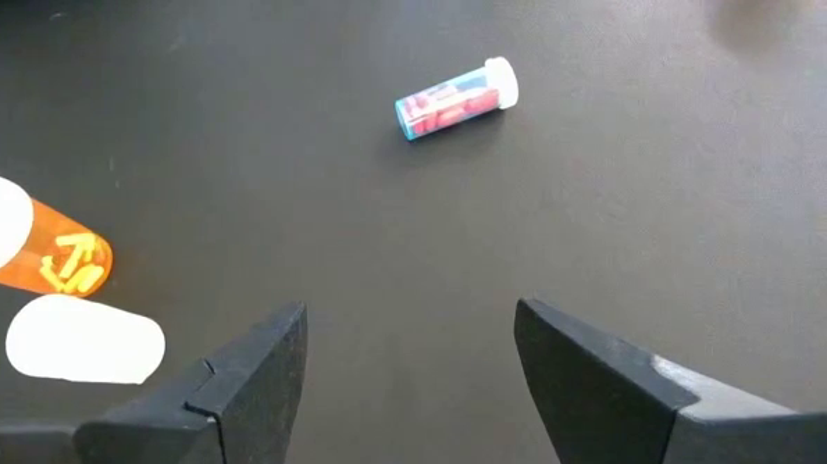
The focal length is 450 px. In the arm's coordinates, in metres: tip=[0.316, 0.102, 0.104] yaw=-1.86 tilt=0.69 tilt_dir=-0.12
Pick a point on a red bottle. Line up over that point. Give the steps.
Red bottle: pixel (455, 96)
Going straight down, the gripper lands at: (436, 362)
Offset right in the picture: about 0.016 m
Offset up in the picture: about 0.137 m
Picture right, in the arm's axes = (cos(yaw), sin(yaw)) = (cos(-1.86), sin(-1.86)) = (-0.285, -0.958)
Picture up, in the arm's axes = (-sin(yaw), cos(yaw)) = (0.958, -0.285)
Move = offset right * picture right + offset up * picture up = 0.016 * (-0.285, -0.958) + 0.137 * (0.958, -0.285) = (0.127, -0.054) m
Target = tip + move = (0.316, 0.102) + (0.127, -0.054) = (0.443, 0.048) m
Length of the move = sqrt(0.127^2 + (-0.054)^2) = 0.138 m
Lined up already (within 0.02 m)? 0.138 >= 0.02, so no
